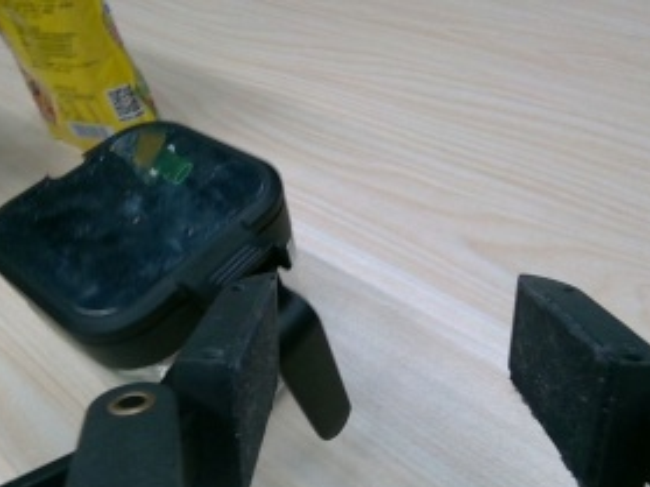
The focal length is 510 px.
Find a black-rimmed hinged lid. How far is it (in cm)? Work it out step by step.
Position in the image: (119, 243)
Edge pixels: (45, 310), (253, 156)
Apparent span = √((253 − 45)² + (310 − 156)²) = 259 px
Physical span ≈ 7.1 cm
Distance from the camera = focal length × physical span / apparent span = 510 × 7.1 / 259 = 14.0 cm
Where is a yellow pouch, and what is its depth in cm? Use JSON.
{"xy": [89, 89], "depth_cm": 27.4}
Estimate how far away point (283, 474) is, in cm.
18.3
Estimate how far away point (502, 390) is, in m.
0.20
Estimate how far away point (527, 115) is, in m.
0.31
